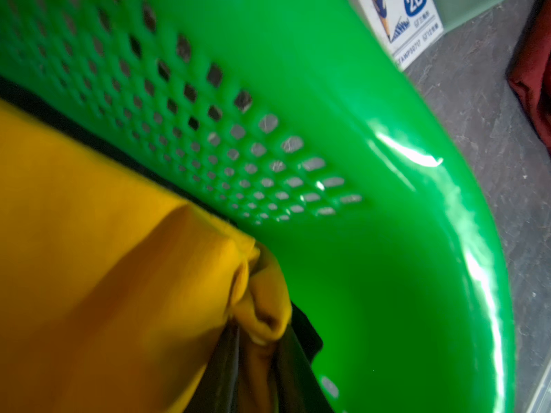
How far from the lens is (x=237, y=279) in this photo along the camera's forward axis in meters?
0.09

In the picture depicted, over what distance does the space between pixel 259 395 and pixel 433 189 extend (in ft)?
0.26

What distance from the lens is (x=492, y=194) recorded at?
0.803 feet

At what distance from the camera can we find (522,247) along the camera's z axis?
0.27 meters

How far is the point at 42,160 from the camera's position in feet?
0.23

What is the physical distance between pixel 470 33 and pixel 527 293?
263 mm

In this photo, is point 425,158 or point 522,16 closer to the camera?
point 425,158

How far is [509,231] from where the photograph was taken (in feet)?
0.85

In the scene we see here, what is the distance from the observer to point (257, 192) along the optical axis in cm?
8.4

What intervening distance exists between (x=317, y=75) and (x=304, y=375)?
7.3 centimetres

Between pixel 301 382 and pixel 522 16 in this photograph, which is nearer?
pixel 301 382

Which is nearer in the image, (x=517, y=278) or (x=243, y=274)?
(x=243, y=274)

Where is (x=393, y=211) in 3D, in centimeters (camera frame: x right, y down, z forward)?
(3.1, 0.1, 6.4)

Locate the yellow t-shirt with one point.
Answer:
(37, 250)

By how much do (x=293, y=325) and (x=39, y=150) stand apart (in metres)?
0.11

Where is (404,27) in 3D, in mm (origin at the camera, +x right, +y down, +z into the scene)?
(72, -95, 136)

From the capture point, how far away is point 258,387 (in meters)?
0.08

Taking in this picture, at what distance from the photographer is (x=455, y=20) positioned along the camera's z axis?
0.14m
